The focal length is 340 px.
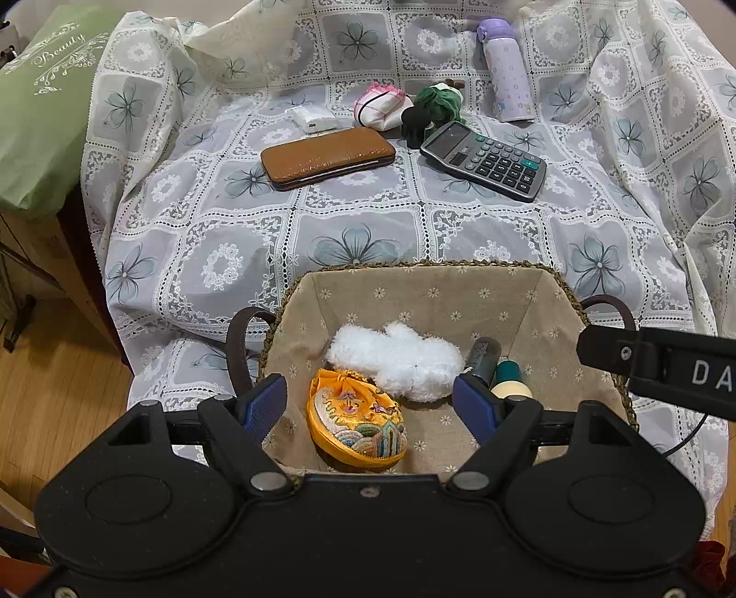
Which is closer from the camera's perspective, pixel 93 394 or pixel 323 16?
pixel 323 16

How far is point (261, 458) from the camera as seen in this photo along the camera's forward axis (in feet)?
0.218

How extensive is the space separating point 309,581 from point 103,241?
46.6cm

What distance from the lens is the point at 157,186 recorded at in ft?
1.194

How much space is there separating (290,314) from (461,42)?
1.759ft

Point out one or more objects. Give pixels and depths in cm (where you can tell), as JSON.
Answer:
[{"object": "purple bottle", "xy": [506, 74], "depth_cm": 43.4}, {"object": "brown wallet", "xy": [328, 158], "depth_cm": 36.6}, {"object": "lace tablecloth", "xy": [368, 230]}, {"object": "calculator", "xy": [485, 161], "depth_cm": 37.1}, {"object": "basket", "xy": [548, 314], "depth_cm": 27.0}]

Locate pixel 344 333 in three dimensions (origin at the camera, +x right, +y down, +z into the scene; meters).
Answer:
(-0.023, 0.029, 0.292)

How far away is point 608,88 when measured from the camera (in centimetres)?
38.6

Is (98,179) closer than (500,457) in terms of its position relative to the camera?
No

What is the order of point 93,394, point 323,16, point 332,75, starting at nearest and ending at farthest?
point 323,16
point 332,75
point 93,394

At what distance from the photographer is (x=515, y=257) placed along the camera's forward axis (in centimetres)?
29.7

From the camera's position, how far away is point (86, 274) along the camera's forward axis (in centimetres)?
38.1

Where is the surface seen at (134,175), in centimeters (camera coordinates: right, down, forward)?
(-32.4, -17.1, 36.4)

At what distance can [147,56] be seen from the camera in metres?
0.343

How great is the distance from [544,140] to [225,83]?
22.21 inches

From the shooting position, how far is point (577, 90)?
44.6 centimetres

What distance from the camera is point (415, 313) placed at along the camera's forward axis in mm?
301

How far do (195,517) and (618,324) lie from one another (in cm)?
36.4
